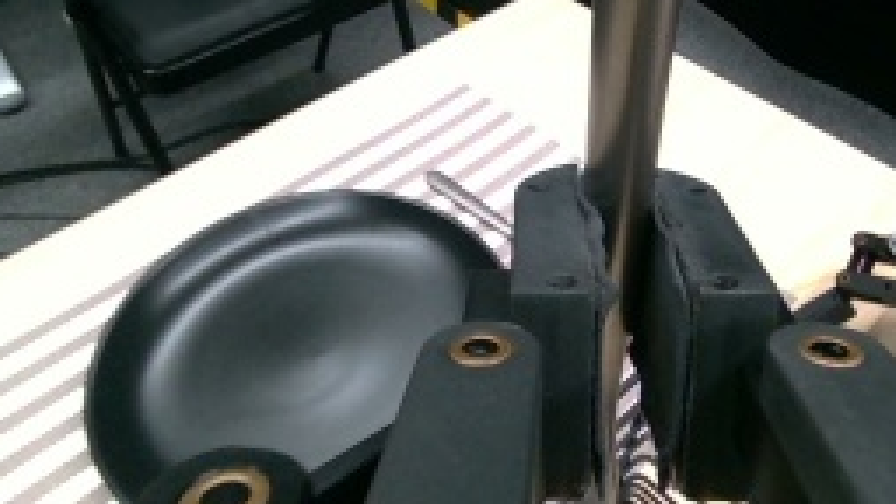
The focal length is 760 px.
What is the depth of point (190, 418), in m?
0.366
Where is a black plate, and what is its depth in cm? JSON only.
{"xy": [274, 327], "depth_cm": 40.4}
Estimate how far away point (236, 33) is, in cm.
100.3
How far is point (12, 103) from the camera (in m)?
1.469
